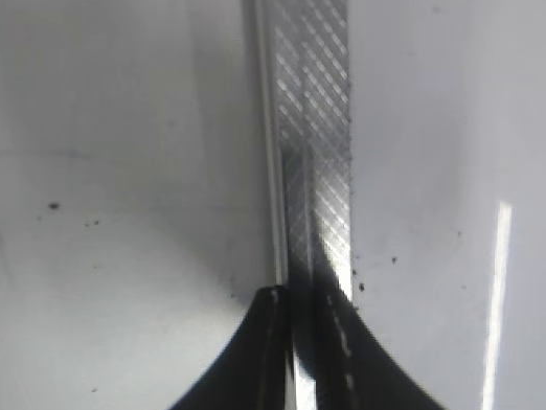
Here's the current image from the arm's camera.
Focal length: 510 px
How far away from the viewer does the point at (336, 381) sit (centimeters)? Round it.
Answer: 8 centimeters
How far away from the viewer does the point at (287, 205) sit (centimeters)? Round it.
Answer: 11 centimeters
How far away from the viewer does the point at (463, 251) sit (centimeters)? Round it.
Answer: 13 centimeters
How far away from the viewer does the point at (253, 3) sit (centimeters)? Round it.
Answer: 10 centimeters
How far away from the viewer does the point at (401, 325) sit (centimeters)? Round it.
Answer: 14 centimeters
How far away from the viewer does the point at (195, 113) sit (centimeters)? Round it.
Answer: 11 centimeters
